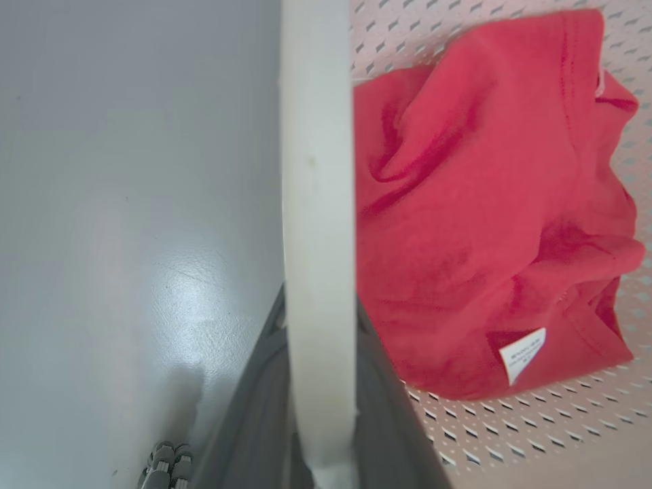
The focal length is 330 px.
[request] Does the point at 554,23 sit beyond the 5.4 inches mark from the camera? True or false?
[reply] true
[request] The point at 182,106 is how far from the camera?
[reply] about 7.8 inches
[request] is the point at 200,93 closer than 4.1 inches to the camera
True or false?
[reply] false
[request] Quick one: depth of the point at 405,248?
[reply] about 7.5 inches
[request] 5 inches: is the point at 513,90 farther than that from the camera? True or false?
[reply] true
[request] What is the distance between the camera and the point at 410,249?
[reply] about 7.5 inches
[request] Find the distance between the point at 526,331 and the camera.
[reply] about 8.1 inches
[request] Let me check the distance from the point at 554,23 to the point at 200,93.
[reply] about 8.3 inches
